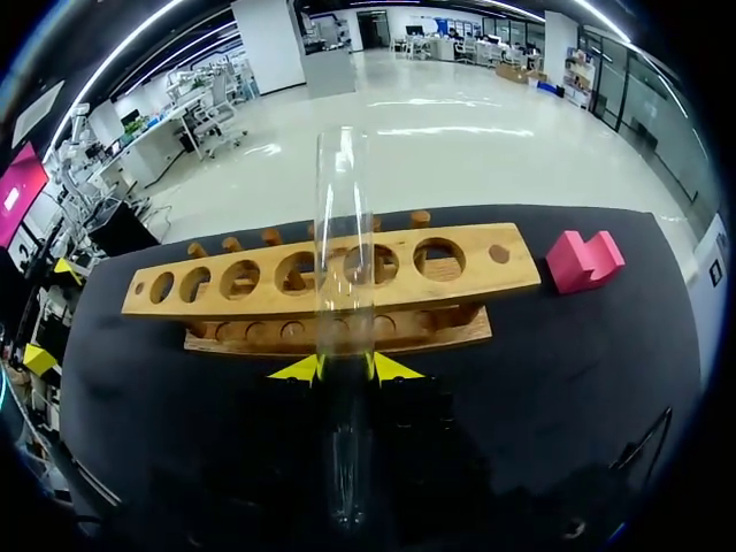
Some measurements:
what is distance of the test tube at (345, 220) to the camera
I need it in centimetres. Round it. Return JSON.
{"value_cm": 8}
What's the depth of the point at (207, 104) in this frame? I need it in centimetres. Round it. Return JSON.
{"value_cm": 216}
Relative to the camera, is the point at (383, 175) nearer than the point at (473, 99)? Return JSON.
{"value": true}
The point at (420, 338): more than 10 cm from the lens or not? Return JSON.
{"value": true}
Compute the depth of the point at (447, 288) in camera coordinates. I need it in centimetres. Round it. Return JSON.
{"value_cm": 9}
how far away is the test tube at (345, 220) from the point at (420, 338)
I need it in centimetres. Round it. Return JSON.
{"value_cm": 10}
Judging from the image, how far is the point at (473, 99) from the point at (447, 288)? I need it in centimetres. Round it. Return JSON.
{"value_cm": 365}
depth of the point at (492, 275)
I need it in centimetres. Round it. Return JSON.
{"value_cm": 9}
